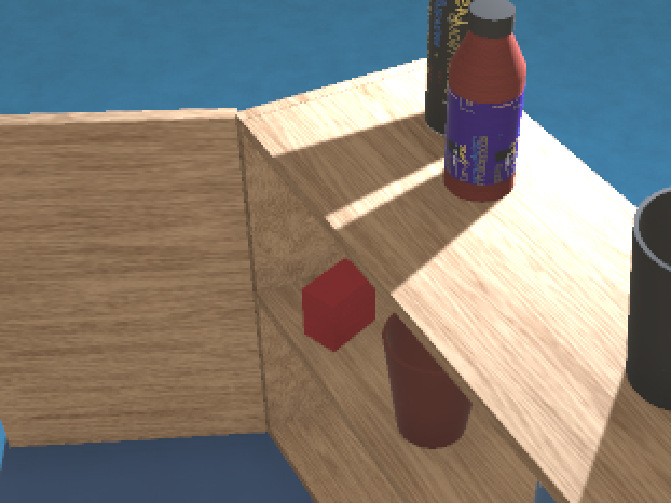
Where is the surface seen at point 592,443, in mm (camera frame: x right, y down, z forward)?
(144, 107, 618)

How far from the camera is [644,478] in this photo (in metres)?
0.598

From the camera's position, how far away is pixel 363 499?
1.030 metres

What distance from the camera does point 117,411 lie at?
1078 millimetres

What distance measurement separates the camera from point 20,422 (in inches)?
42.53

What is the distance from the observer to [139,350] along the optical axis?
40.48 inches

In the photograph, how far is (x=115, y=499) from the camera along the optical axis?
3.457 ft

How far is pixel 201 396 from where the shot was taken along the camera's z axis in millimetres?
1070

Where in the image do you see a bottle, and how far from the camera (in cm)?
(484, 104), 73.8 cm

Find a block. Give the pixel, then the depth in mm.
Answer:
(337, 305), 901 mm

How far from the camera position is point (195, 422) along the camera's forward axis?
1.093 metres
